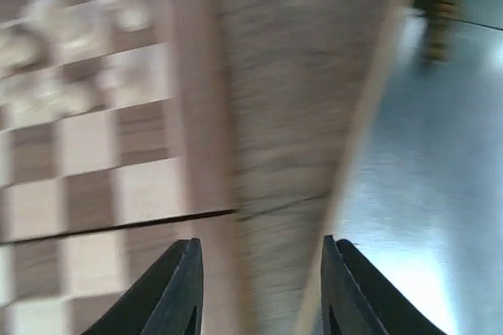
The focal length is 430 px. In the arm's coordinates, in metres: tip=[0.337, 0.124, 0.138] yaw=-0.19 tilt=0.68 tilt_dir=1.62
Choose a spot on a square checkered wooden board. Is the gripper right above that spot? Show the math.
Square checkered wooden board: at (142, 158)
Going straight down, the gripper lands at: (308, 234)
Error right in the picture ≈ -0.077 m
Error up in the picture ≈ 0.036 m
Picture right, in the arm's axes = (cos(yaw), sin(yaw)) = (cos(-0.19), sin(-0.19)) = (0.982, -0.189)
Picture up, in the arm's axes = (-sin(yaw), cos(yaw)) = (0.189, 0.982)
Move = error right × picture right + error up × picture up = -0.077 × (0.982, -0.189) + 0.036 × (0.189, 0.982) = (-0.069, 0.050) m
Target = tip + move = (0.337, 0.124) + (-0.069, 0.050) = (0.268, 0.174) m
Length of the move = √((-0.069)² + 0.050²) = 0.085 m
Lined up (within 0.02 m)? 0.085 ≥ 0.02, so no
